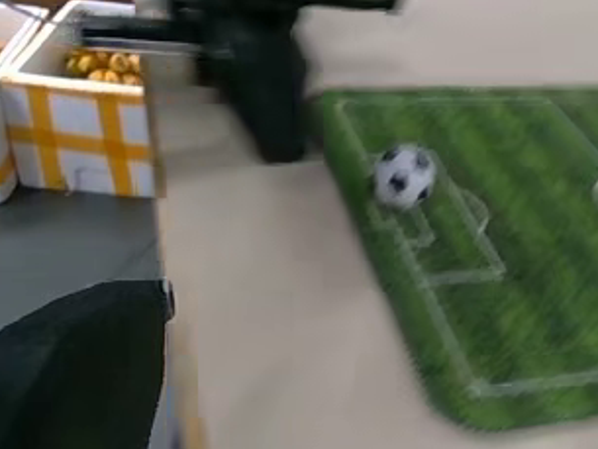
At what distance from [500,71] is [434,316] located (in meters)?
0.198

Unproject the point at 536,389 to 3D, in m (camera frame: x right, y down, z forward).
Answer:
(0.067, 0.047, 0.211)

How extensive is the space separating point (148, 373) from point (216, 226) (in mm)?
176

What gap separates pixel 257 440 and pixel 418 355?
0.175ft

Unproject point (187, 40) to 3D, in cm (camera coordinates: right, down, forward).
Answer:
(-4.2, -7.1, 31.2)

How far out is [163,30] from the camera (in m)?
0.315

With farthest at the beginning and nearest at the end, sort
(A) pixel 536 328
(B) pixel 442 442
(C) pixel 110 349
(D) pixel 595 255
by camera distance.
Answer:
(D) pixel 595 255 > (A) pixel 536 328 > (B) pixel 442 442 > (C) pixel 110 349

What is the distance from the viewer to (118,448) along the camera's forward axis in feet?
0.279

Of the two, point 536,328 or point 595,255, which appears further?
point 595,255

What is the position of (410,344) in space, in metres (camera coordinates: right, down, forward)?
(0.033, 0.035, 0.224)

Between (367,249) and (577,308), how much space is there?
0.072 meters

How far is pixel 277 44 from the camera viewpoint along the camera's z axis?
1.004 ft

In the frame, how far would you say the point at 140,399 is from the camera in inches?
3.64

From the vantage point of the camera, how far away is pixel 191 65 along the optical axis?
0.369 metres

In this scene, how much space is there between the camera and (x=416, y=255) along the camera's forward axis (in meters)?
0.259

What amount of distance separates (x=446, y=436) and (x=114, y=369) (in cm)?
13.3

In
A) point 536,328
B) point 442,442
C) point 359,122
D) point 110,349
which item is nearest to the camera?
point 110,349

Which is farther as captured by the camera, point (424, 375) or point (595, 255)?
point (595, 255)

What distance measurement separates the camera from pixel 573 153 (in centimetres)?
32.2

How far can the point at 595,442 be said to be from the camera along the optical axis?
0.197 m

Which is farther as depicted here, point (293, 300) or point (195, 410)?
point (293, 300)

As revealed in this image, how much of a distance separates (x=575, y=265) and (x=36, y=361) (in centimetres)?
21.9

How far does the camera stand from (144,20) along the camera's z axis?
0.318m
